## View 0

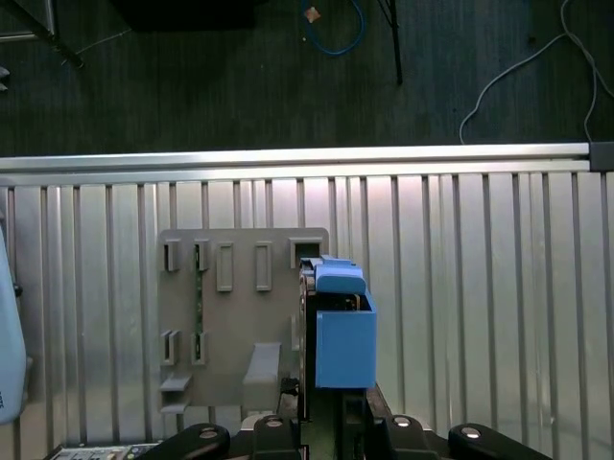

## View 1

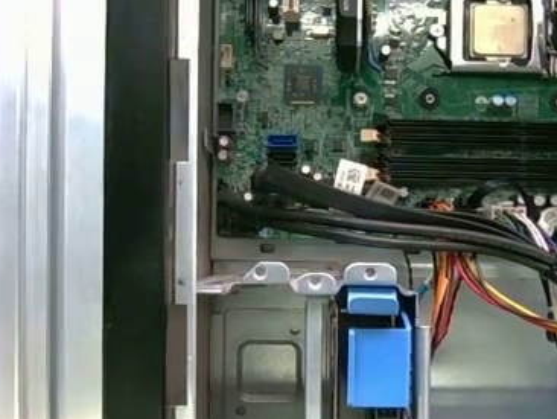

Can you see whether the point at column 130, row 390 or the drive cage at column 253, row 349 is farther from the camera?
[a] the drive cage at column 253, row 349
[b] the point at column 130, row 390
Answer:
[a] the drive cage at column 253, row 349
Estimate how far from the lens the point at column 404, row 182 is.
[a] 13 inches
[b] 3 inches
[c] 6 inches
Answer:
[a] 13 inches
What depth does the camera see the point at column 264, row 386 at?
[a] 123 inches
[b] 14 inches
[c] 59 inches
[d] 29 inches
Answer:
[b] 14 inches
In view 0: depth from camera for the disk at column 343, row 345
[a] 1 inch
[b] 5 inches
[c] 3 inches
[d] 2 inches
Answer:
[b] 5 inches
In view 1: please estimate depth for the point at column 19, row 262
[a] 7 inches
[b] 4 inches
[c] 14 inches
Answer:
[c] 14 inches
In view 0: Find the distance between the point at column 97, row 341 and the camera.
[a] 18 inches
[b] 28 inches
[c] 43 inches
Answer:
[a] 18 inches
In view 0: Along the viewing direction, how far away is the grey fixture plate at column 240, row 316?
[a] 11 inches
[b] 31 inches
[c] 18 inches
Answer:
[c] 18 inches
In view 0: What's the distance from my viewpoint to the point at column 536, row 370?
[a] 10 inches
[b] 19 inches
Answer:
[b] 19 inches
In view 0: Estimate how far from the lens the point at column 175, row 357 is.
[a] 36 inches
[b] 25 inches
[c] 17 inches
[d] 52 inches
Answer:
[c] 17 inches
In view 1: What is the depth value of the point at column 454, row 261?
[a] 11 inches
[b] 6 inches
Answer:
[a] 11 inches
